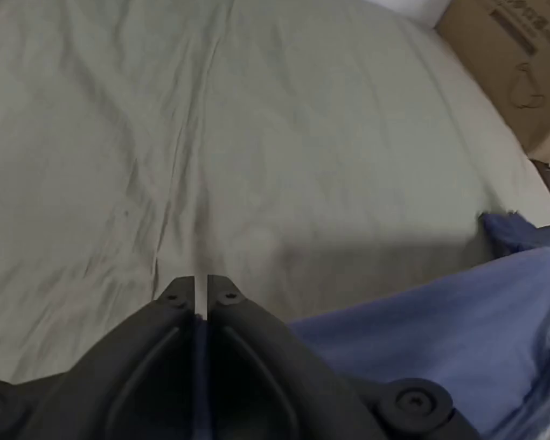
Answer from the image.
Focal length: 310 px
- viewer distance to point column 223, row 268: 26 cm
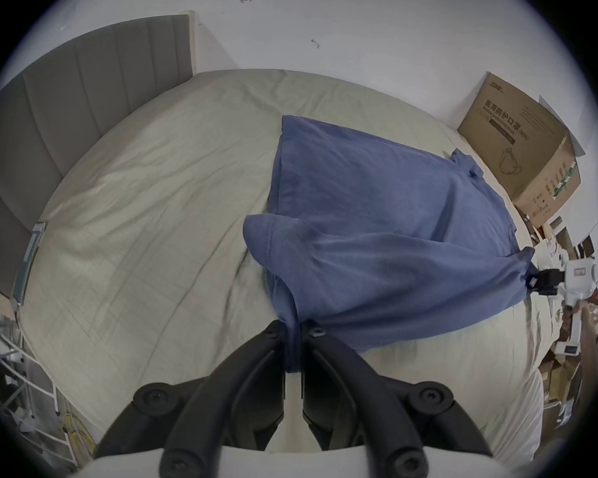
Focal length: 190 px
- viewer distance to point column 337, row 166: 25 cm
